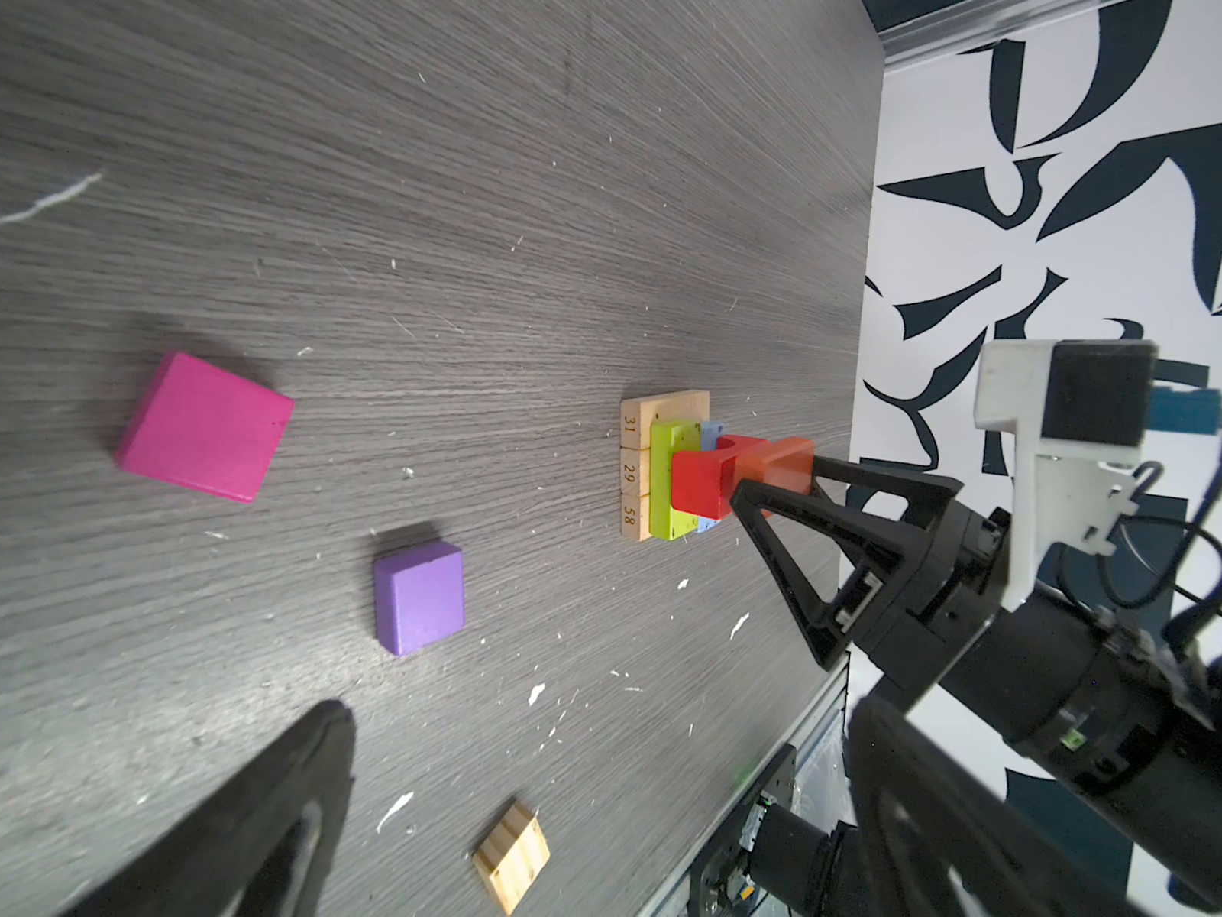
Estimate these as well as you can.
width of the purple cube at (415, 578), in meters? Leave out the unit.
0.031
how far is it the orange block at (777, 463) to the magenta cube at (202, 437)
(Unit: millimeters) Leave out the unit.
221
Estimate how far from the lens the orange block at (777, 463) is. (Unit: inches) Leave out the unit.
9.7
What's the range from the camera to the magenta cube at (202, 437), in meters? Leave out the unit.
0.132
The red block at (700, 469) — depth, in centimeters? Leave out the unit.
26.3
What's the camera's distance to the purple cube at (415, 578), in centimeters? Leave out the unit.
18.1
